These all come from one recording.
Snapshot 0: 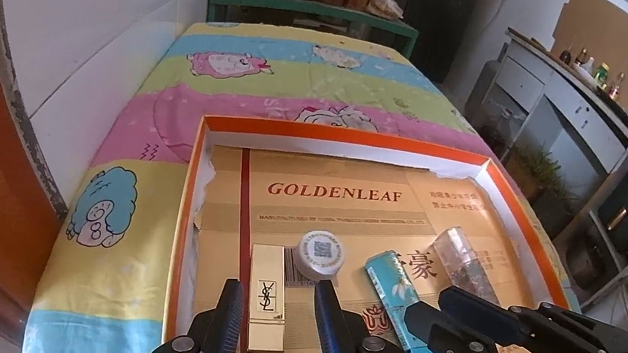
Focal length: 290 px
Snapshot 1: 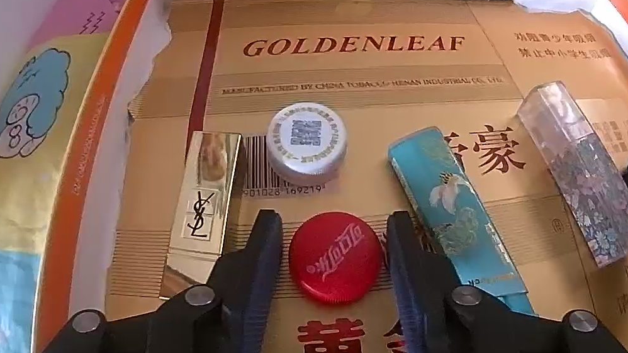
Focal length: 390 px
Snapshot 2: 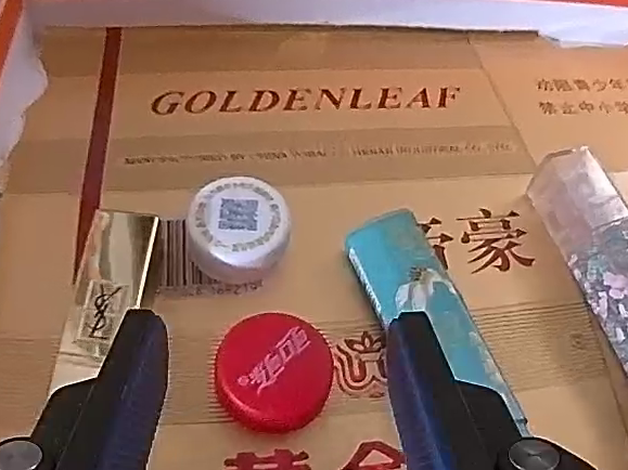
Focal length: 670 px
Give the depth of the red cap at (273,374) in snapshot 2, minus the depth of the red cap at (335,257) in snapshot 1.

4.3cm

